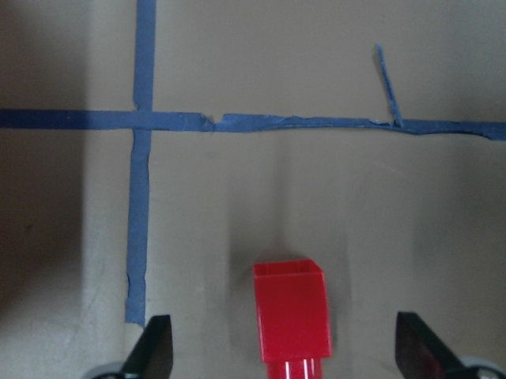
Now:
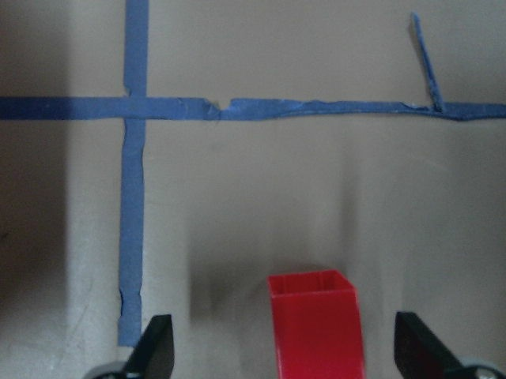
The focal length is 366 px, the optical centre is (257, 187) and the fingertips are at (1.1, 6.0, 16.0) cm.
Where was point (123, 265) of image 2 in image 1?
[130, 253]
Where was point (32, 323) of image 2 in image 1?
[51, 302]
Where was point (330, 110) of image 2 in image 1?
[307, 125]
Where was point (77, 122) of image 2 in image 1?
[93, 132]
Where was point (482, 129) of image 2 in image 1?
[435, 142]
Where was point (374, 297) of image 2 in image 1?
[343, 283]
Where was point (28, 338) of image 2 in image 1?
[48, 315]
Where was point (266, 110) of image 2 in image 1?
[253, 124]
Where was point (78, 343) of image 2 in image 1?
[91, 319]
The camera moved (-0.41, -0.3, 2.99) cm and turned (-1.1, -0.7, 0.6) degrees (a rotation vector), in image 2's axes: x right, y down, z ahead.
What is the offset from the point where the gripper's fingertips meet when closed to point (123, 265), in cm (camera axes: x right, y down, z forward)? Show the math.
In image 1: (130, 253)
Lens distortion: small
With the camera's turn undone = (130, 253) rotated by (1.1, 0.7, -0.6) degrees = (136, 247)
Shift in y = 247 - 265 = -18 px
Pixels from centre = 247 - 187 = 60 px
Depth = (focal length × move down - pixels from centre × move ahead) / shift = (366 × (-0.3) - 60 × 2.99) / (-18) = (-109.8 - 179.4) / (-18) = -289.2 / (-18) = 16.1 cm
Right of the camera = (x - centre x) × depth / focal length = (123 - 257) × 16.1 / 366 = -5.9 cm
Down from the camera = (y - centre y) × depth / focal length = (265 - 187) × 16.1 / 366 = 3.4 cm
From the fingertips = (right, down, depth) - fingertips = (-5.9, 3.4, 16.1) - (1.1, 6.0, 16.0) = (-7.0, -2.6, 0.1) cm
Between the fingers? no
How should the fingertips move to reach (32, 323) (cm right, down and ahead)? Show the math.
In image 1: (51, 302)
Lens distortion: small
With the camera's turn undone = (51, 302) rotated by (1.1, 0.7, -0.6) degrees = (59, 296)
Shift in x = 59 - 32 = 27 px
Pixels from centre = 59 - 257 = -198 px
Depth = (focal length × move right - pixels from centre × move ahead) / shift = (366 × (-0.41) - (-198) × 2.99) / 27 = (-150.06 - (-592.02)) / 27 = 441.96 / 27 = 16.4 cm
Right of the camera ≈ -10.2 cm
Down from the camera ≈ 6.2 cm
From the fingertips = (right, down, depth) - fingertips = (-10.2, 6.2, 16.4) - (1.1, 6.0, 16.0) = (-11.3, 0.2, 0.4) cm
Between the fingers? no
